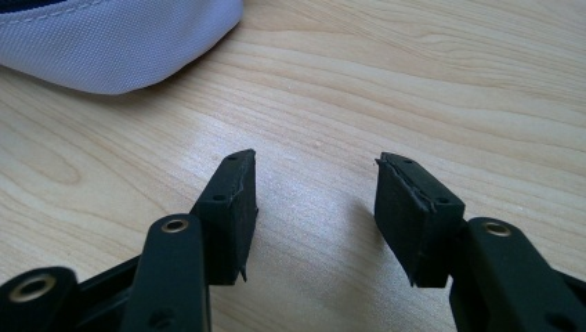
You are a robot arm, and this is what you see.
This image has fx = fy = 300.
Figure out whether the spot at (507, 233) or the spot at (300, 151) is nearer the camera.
spot at (507, 233)

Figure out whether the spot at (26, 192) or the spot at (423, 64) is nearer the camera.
spot at (26, 192)

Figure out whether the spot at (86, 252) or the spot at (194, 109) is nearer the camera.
spot at (86, 252)

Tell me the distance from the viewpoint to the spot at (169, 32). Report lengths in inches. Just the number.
4.5

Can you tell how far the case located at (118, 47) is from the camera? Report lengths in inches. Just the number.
4.0

